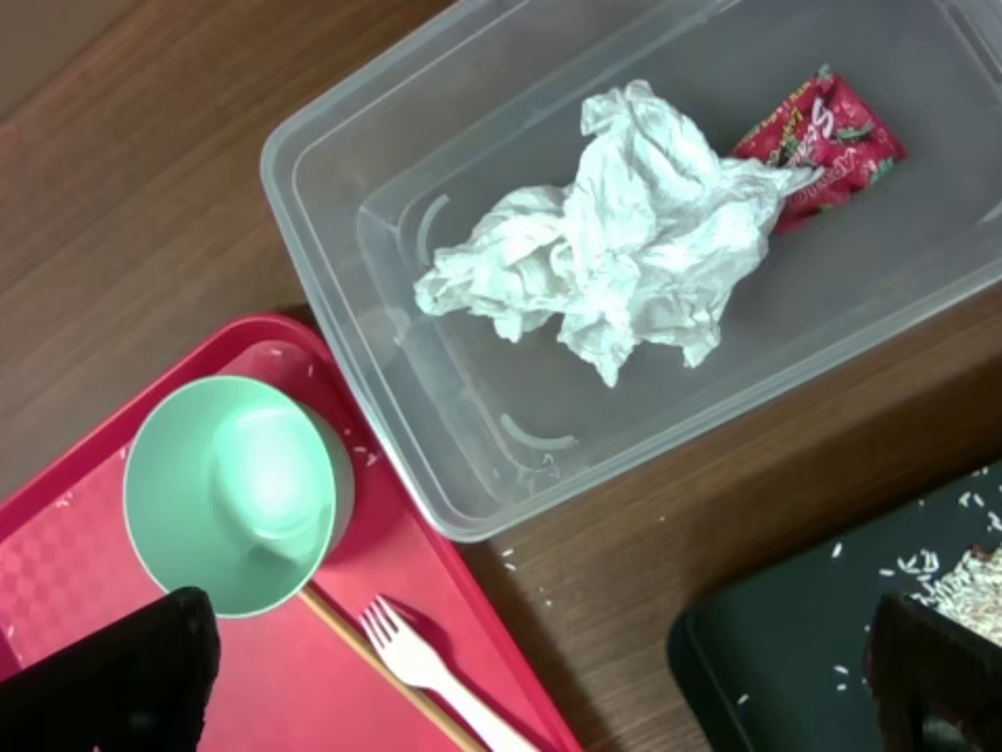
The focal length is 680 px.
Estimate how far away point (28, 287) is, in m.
0.42
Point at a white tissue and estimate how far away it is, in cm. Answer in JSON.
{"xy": [623, 249], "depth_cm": 30.5}
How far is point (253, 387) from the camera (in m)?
0.34
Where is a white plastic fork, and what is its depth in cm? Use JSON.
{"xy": [410, 656], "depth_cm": 35.5}
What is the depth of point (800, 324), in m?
0.33
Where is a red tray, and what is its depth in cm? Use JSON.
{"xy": [42, 581], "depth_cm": 40.8}
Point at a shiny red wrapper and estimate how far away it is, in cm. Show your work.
Location: (823, 132)
Opposite edges: (775, 111), (848, 199)
Size in the image = √((848 − 775)² + (199 − 111)²) = 114 px
Physical size ≈ 5.3 cm
Depth = focal length × physical size ÷ size in the image = 680 × 5.3 ÷ 114 = 31.6 cm
